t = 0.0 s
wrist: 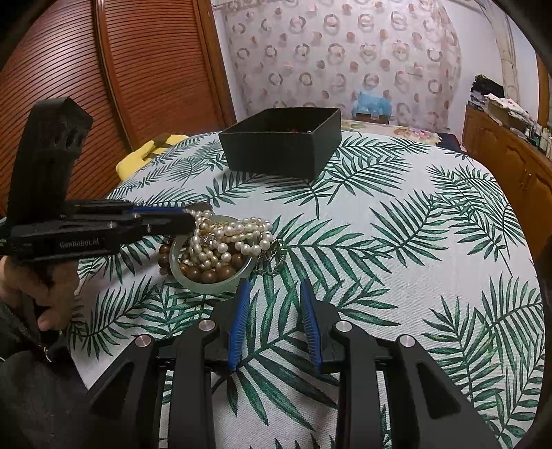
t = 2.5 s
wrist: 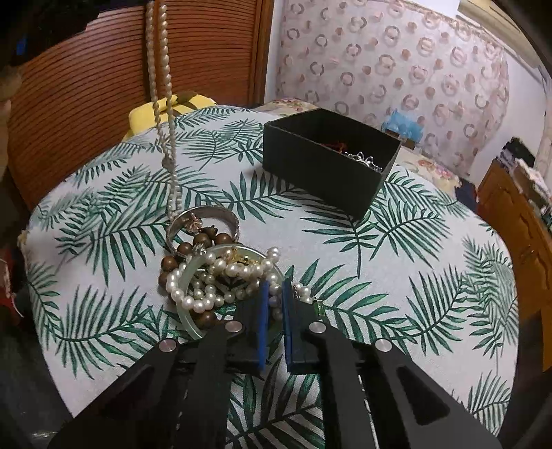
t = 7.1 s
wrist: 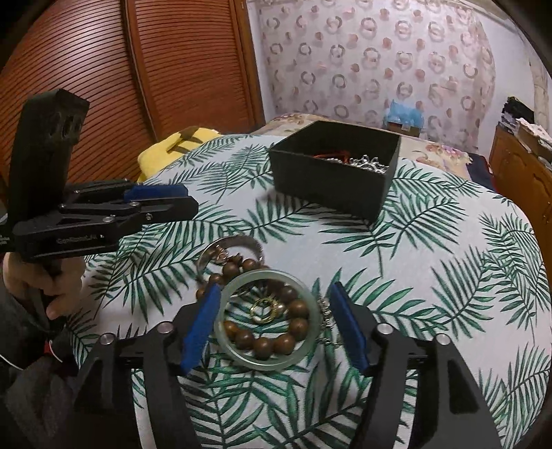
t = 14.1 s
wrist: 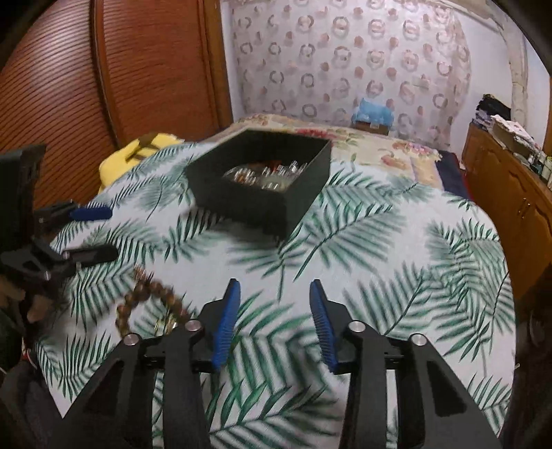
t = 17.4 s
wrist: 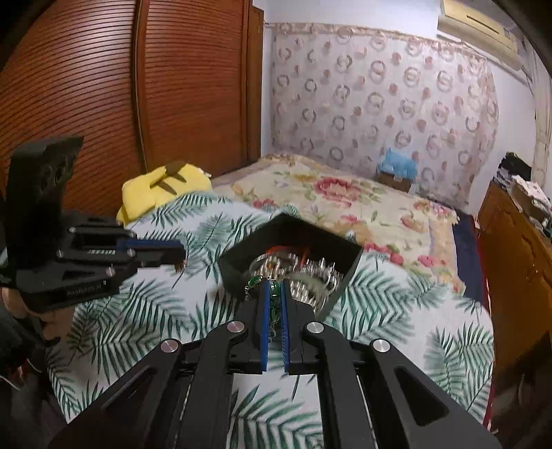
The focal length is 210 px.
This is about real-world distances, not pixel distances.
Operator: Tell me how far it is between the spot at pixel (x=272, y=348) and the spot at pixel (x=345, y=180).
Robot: 47.4 inches
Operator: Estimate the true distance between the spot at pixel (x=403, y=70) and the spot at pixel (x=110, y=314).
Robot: 87.6 inches
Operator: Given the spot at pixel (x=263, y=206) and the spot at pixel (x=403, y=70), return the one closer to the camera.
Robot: The spot at pixel (x=263, y=206)
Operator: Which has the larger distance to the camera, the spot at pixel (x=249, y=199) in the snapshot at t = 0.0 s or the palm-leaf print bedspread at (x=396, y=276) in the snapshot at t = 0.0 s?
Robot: The spot at pixel (x=249, y=199) in the snapshot at t = 0.0 s
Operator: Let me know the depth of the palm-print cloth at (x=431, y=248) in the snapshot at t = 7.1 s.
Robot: 6.4 inches
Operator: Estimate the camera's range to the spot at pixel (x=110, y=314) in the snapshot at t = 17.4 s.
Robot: 8.3 inches
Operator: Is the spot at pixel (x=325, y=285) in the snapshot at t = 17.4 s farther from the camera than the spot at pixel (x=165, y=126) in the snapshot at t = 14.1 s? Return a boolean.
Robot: False
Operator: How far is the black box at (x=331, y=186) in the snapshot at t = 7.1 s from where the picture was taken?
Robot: 7.9 inches
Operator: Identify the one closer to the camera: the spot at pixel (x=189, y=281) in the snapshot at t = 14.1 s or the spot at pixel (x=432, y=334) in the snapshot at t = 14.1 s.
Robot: The spot at pixel (x=432, y=334) in the snapshot at t = 14.1 s
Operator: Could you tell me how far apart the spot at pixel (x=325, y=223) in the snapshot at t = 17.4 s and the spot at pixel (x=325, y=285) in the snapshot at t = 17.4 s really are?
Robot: 25.0 inches
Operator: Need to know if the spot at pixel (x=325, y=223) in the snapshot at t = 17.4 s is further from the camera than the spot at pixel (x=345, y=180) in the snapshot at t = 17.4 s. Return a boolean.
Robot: False
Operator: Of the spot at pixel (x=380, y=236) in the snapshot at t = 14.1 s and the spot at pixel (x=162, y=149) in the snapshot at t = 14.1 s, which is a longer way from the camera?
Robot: The spot at pixel (x=162, y=149) in the snapshot at t = 14.1 s
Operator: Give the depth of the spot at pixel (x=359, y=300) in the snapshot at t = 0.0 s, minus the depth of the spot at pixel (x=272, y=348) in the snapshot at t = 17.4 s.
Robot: -3.0 inches
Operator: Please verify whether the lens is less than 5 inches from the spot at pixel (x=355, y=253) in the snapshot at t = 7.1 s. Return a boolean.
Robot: False
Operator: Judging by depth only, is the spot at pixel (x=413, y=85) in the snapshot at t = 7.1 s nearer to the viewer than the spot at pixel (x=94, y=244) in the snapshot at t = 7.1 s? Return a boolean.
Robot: False
